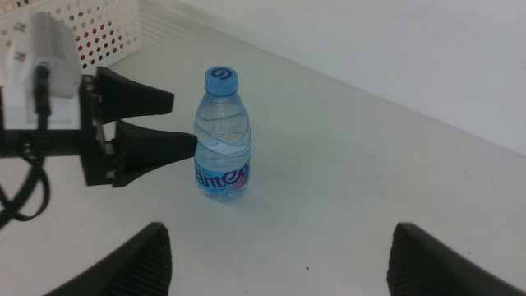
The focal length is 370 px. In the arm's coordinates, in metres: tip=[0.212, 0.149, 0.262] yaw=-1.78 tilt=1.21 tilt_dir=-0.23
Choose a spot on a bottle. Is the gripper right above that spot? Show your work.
Bottle: at (223, 136)
Where the gripper would land: below the image
Error right in the image ≈ -0.041 m
Error up in the image ≈ 0.230 m
Image right, in the arm's axes = (cos(yaw), sin(yaw)) = (cos(-1.78), sin(-1.78)) = (-0.208, -0.978)
Image up, in the arm's axes = (-sin(yaw), cos(yaw)) = (0.978, -0.208)
Move = error right × image right + error up × image up = -0.041 × (-0.208, -0.978) + 0.230 × (0.978, -0.208) = (0.233, -0.008) m
New position = tip + move = (0.212, 0.149) + (0.233, -0.008) = (0.445, 0.141) m
Length of the move = √(0.233² + (-0.008)²) = 0.233 m
Lined up (within 0.02 m)? 0.233 ≥ 0.02, so no
